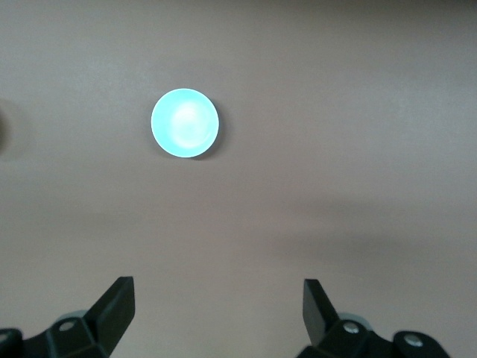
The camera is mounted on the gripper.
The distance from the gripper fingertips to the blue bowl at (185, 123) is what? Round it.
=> 42 cm
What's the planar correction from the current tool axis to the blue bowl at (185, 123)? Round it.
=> left 9 cm, up 12 cm
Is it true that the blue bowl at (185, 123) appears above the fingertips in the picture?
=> yes
